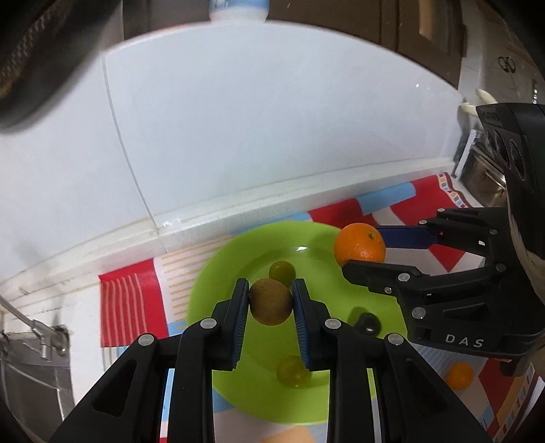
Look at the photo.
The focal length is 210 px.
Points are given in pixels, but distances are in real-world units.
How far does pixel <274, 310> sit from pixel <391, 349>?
6.1 cm

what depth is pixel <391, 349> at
5.5 cm

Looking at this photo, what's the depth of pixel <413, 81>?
19.9 cm

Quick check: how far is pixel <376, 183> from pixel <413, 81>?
18.8 cm

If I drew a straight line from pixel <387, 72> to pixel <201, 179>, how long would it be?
27.3 cm

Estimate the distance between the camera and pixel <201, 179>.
20.5 cm

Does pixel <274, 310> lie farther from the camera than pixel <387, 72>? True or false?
false

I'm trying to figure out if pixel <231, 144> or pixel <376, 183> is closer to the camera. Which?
pixel <231, 144>

